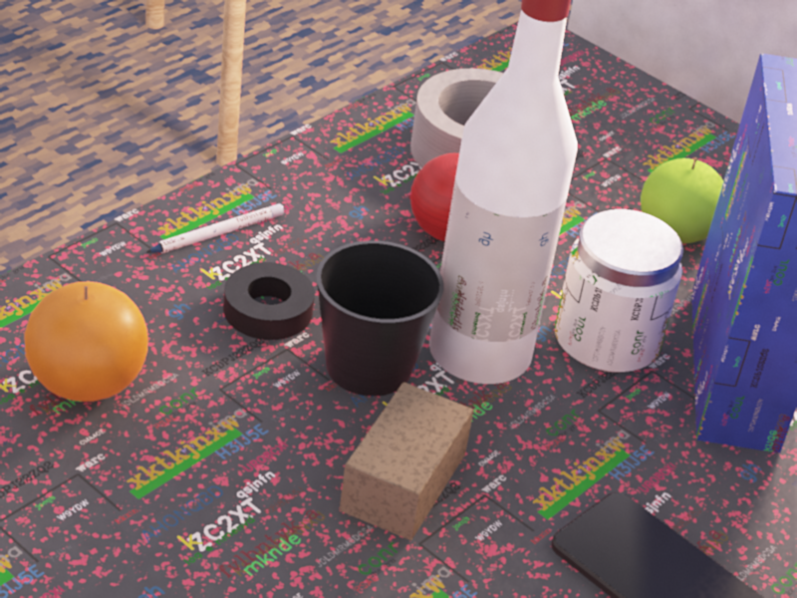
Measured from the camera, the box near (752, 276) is four feet away.
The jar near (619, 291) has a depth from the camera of four feet.
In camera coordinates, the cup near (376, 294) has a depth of four feet.
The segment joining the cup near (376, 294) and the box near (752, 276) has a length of one foot.
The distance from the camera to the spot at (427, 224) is four feet.
